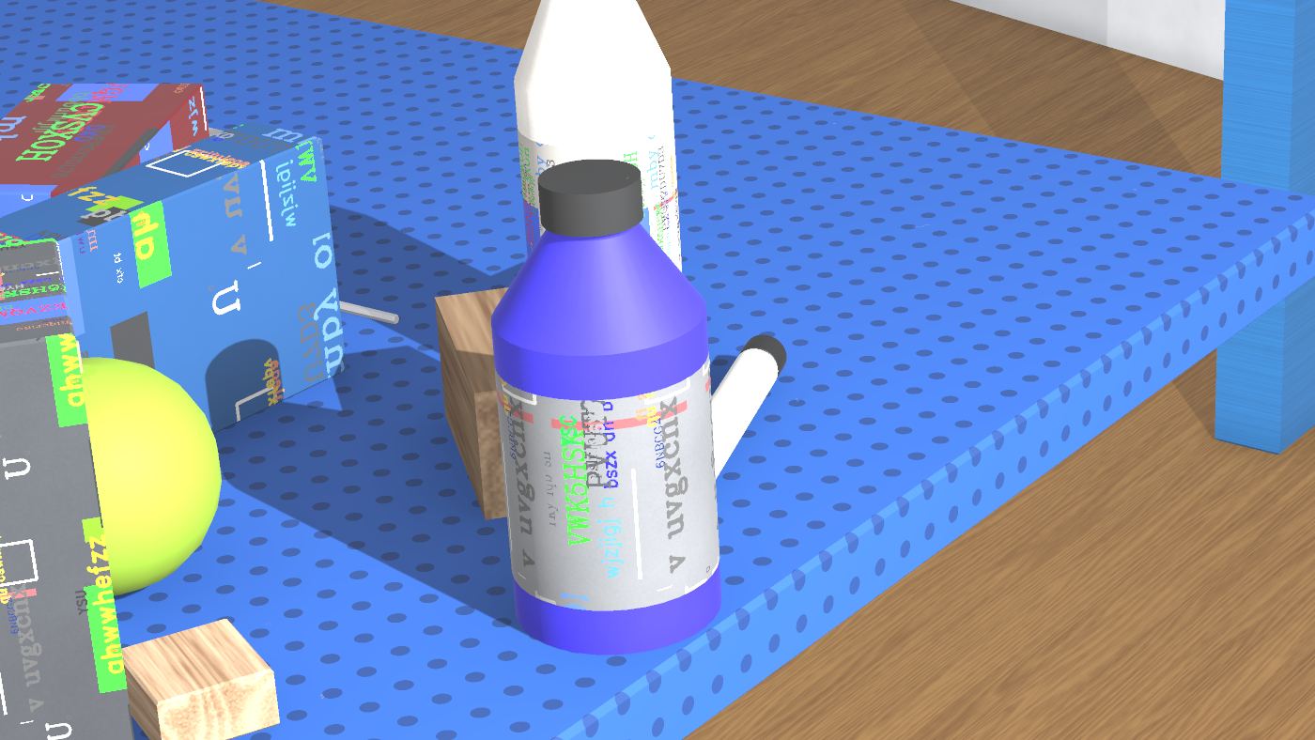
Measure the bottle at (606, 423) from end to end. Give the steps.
Physical size ~ 14.8 cm
Endpoints: (587, 160), (624, 653)
Apparent size = sqrt((624 - 587)**2 + (653 - 160)**2) = 494 px
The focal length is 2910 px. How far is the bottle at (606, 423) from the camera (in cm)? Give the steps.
Depth = focal length * physical size / apparent size = 2910 * 14.8 / 494 = 87.2 cm
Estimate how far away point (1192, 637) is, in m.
2.54
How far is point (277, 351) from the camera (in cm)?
104.5
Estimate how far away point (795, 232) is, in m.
1.18
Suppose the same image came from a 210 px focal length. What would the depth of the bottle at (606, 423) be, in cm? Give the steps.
Depth = focal length * physical size / apparent size = 210 * 14.8 / 494 = 6.3 cm
